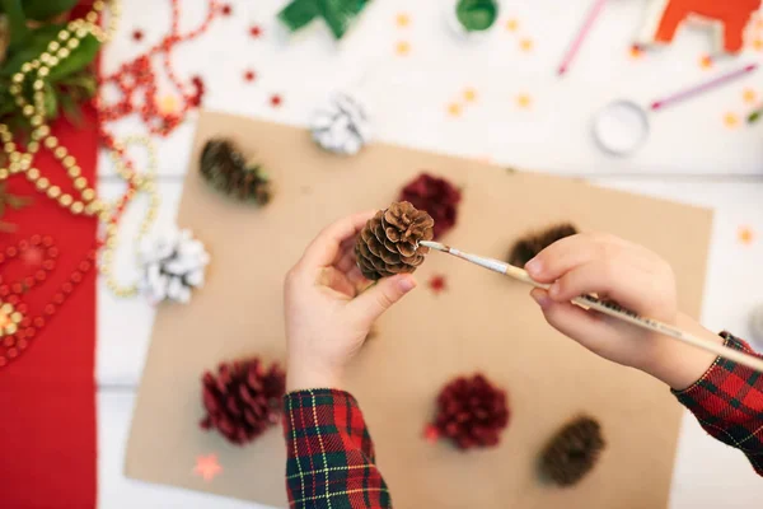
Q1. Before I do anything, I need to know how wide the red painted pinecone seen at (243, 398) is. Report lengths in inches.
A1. That'd be about 2.1 inches.

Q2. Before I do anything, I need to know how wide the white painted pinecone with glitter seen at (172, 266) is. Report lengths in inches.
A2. That'd be about 2.0 inches.

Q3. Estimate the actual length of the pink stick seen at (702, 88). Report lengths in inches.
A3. around 3.4 inches

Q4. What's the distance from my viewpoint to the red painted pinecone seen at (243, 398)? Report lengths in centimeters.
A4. Around 53.7 centimeters.

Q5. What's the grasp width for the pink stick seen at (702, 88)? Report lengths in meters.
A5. Probably around 0.006 meters.

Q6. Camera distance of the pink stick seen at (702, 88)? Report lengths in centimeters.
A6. Looks like 58.6 centimeters.

